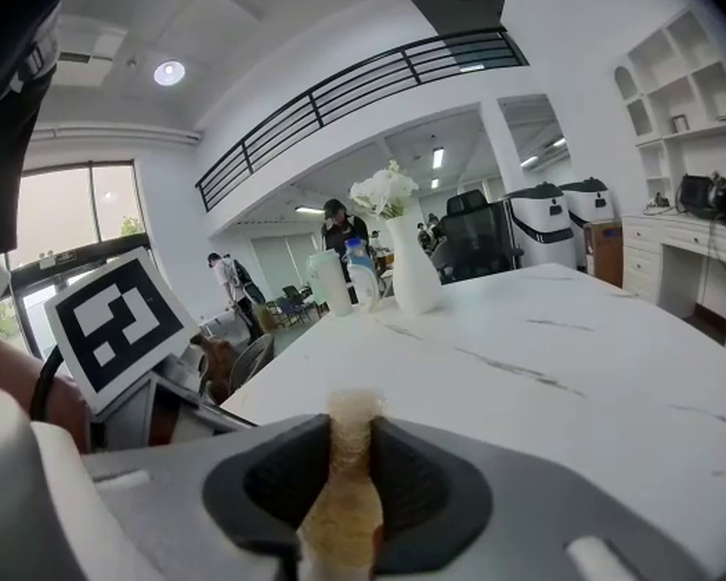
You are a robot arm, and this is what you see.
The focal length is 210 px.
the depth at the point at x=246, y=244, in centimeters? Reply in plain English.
The camera sees the point at x=246, y=244 at a depth of 466.3 cm.

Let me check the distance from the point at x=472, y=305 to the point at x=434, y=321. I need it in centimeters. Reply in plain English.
The point at x=434, y=321 lies at a distance from the point at x=472, y=305 of about 9.4 cm.

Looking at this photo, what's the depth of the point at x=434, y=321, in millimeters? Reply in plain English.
From the lens, the point at x=434, y=321 is about 378 mm away.

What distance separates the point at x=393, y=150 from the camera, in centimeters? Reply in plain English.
The point at x=393, y=150 has a depth from the camera of 341.3 cm.

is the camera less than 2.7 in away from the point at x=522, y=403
Nope

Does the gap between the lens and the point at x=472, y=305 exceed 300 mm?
Yep

